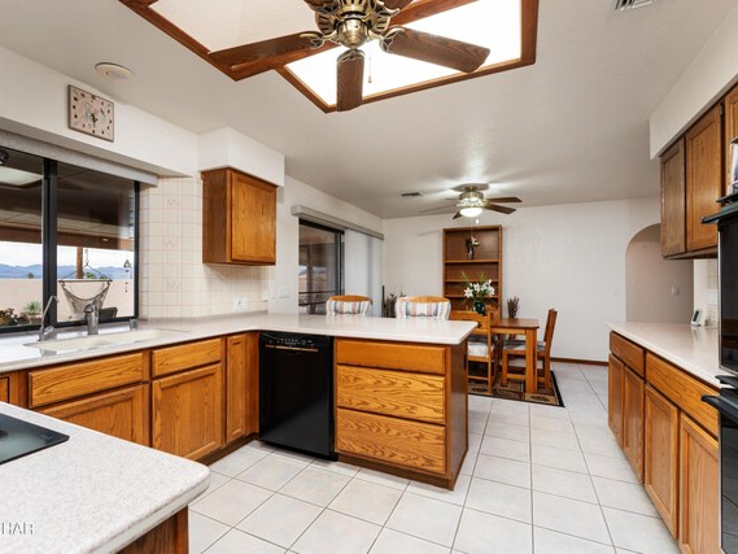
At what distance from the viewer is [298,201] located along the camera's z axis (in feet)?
13.4

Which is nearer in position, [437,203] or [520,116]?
[520,116]

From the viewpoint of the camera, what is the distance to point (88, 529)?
44cm

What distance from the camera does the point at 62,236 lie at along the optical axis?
2.38 meters

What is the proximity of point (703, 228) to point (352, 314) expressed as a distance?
8.22 feet

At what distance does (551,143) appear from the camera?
3.14m

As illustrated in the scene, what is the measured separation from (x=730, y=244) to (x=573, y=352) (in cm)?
477

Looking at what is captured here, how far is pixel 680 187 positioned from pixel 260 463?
3.15m

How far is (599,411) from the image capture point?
11.1 ft

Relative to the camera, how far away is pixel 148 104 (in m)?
2.40

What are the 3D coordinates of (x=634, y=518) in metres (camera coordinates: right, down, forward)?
(1.32, 1.20, 1.88)

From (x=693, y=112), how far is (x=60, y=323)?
3.97m

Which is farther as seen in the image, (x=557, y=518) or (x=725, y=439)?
(x=557, y=518)

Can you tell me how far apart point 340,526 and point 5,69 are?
2852 mm

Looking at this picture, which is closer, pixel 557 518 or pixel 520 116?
pixel 557 518

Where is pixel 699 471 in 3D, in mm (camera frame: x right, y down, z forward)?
(1215, 717, 1397)

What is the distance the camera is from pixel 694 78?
2.02 metres

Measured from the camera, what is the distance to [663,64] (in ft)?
6.68

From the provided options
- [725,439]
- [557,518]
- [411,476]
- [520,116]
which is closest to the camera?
[725,439]

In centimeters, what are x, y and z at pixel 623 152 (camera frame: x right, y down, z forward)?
(226, -111, 336)

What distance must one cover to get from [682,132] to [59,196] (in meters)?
3.92

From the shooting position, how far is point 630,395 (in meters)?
2.23

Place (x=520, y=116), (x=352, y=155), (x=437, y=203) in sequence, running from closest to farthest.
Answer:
(x=520, y=116)
(x=352, y=155)
(x=437, y=203)
